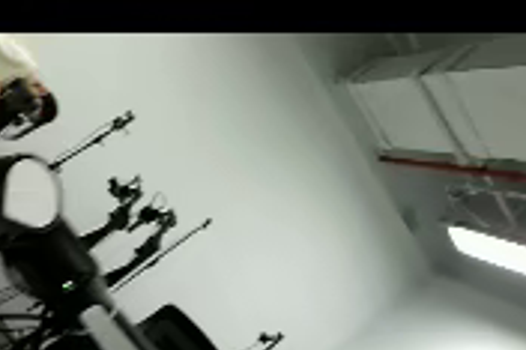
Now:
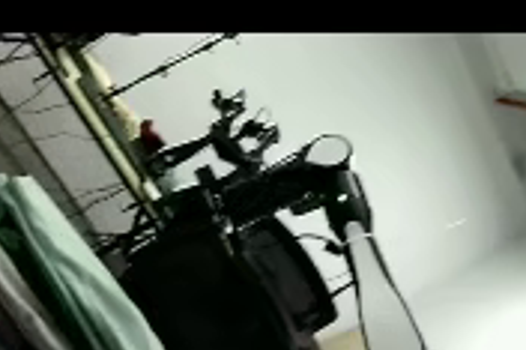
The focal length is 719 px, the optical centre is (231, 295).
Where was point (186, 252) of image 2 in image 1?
[90, 349]
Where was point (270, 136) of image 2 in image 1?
[167, 220]
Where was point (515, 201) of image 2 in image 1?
[409, 252]
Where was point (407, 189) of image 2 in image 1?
[308, 252]
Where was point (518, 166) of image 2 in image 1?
[407, 219]
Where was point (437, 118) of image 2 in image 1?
[326, 182]
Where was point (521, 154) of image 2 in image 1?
[408, 207]
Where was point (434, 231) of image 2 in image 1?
[339, 289]
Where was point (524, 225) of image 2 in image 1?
[421, 273]
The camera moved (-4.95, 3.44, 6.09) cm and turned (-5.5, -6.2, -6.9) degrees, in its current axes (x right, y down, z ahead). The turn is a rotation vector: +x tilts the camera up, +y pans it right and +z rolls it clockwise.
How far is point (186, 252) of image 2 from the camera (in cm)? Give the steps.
Match in image 1: (90, 349)
Lens distortion: small
Without the rotation = (90, 349) rotated by (5.5, 6.2, 6.9) degrees = (168, 267)
Disparity in x = 168 − 186 = -18 px
Pixels from centre = 168 − 231 = -63 px
Depth = (focal length × move right − pixels from centre × move ahead) ÷ disparity = (719 × (-4.95) − (-63) × 6.09) ÷ (-18) = (-3559.05 − (-383.67)) ÷ (-18) = -3175.38 ÷ (-18) = 176.4 cm
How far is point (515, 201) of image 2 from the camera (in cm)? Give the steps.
Match in image 1: (409, 252)
Lens distortion: small
Without the rotation = (409, 252) rotated by (5.5, 6.2, 6.9) degrees = (505, 207)
Disparity in x = 505 − 515 = -10 px
Pixels from centre = 505 − 231 = 274 px
Depth = (focal length × move right − pixels from centre × move ahead) ÷ disparity = (719 × (-4.95) − 274 × 6.09) ÷ (-10) = (-3559.05 − 1668.66) ÷ (-10) = -5227.71 ÷ (-10) = 522.8 cm
